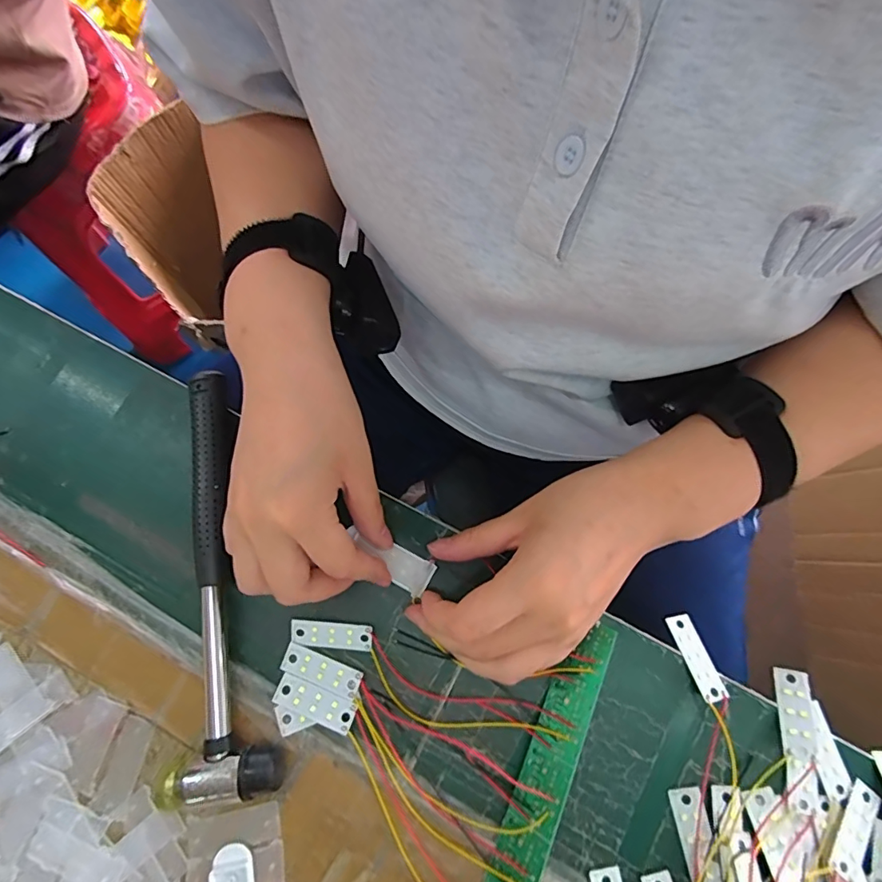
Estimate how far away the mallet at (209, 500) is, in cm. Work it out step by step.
Endpoints: (220, 373), (198, 804)
Actual span ≈ 25.0 cm
Span in pixels = sqrt((220 - 198)^2 + (804 - 373)^2) = 432 px
Focal length ≈ 490 px
Distance from the camera = focal length * actual span / span in pixels = 490 * 25.0 / 432 = 28.4 cm
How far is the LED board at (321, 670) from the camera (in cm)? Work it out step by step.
Endpoints: (284, 655), (359, 687)
Actual span ≈ 4.6 cm
Span in pixels = sqrt((359 - 284)^2 + (687 - 655)^2) = 82 px
Distance from the camera = focal length * actual span / span in pixels = 490 * 4.6 / 82 = 27.5 cm
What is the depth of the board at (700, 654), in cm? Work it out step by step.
Endpoints: (674, 616), (720, 703)
Actual span ≈ 5.6 cm
Span in pixels = sqrt((720 - 674)^2 + (703 - 616)^2) = 98 px
Distance from the camera = focal length * actual span / span in pixels = 490 * 5.6 / 98 = 28.0 cm
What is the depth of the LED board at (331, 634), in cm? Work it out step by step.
Endpoints: (290, 632), (372, 639)
Actual span ≈ 4.7 cm
Span in pixels = sqrt((372 - 290)^2 + (639 - 632)^2) = 82 px
Distance from the camera = focal length * actual span / span in pixels = 490 * 4.7 / 82 = 28.1 cm
